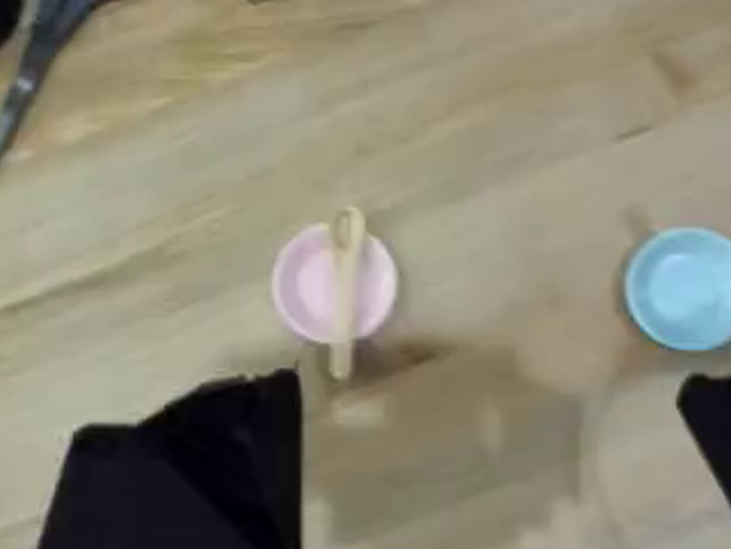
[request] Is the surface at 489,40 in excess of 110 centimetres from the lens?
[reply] Nope.
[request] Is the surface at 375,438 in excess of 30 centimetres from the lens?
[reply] Yep.
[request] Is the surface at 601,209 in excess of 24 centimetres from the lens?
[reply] Yep.
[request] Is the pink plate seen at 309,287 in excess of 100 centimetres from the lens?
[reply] Nope.
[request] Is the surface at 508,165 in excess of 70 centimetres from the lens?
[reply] Nope.
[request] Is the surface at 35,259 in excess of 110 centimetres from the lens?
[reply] Nope.
